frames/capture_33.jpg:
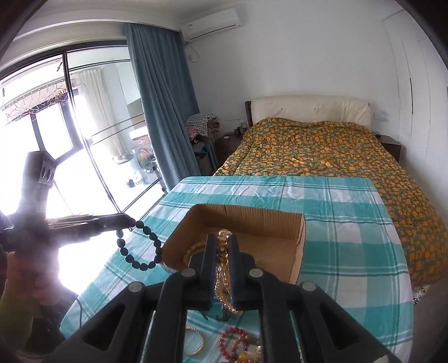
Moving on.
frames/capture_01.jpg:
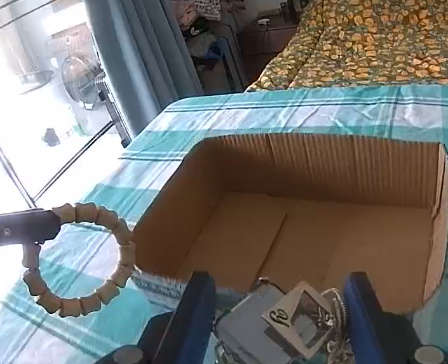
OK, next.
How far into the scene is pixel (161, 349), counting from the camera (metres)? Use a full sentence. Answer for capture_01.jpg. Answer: Pixel (161, 349) lies at roughly 0.08 m from the camera.
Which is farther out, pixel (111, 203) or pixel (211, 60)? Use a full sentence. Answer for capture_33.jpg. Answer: For pixel (111, 203) versus pixel (211, 60), the deeper object is pixel (211, 60).
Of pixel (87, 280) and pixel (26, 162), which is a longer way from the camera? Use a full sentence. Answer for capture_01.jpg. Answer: Between pixel (87, 280) and pixel (26, 162), the object deeper in the scene is pixel (26, 162).
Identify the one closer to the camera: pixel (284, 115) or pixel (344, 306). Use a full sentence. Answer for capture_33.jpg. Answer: When pixel (284, 115) and pixel (344, 306) are compared by distance to the camera, the closer is pixel (344, 306).
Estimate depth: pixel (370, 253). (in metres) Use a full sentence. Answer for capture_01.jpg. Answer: Pixel (370, 253) has a depth from the camera of 0.38 m.
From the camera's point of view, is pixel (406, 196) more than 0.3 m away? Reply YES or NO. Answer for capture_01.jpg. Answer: YES
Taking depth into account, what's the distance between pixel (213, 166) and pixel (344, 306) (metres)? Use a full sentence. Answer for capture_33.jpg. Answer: The actual distance between pixel (213, 166) and pixel (344, 306) is close to 2.48 m.
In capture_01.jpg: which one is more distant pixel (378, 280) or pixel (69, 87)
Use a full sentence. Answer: Ranking pixel (378, 280) and pixel (69, 87) by depth, the farther comes out as pixel (69, 87).
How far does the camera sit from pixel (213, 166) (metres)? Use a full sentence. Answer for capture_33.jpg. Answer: The photo places pixel (213, 166) at a depth of 2.59 m.
